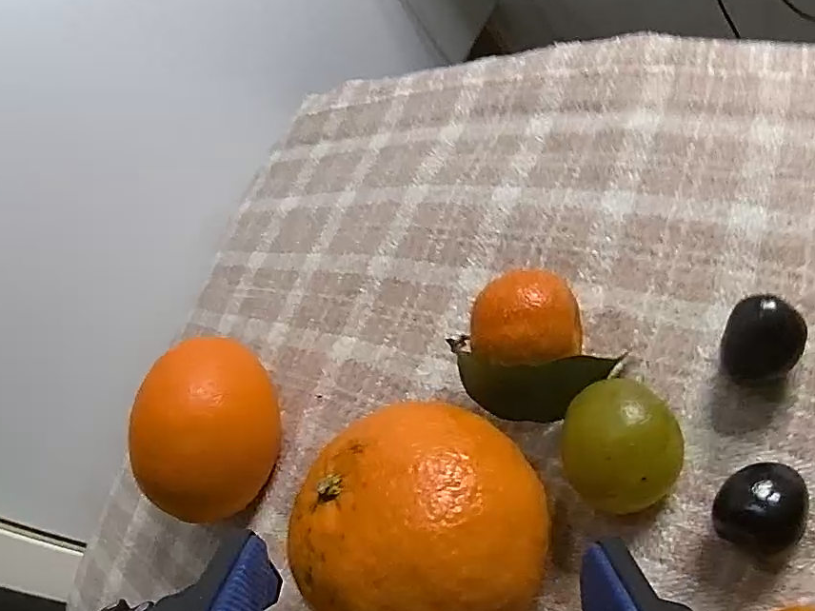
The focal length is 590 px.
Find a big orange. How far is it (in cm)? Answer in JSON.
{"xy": [421, 521], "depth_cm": 13.3}
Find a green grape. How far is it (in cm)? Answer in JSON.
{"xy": [622, 439], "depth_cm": 13.6}
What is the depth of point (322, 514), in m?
0.147
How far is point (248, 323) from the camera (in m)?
0.299
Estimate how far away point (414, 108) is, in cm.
28.8
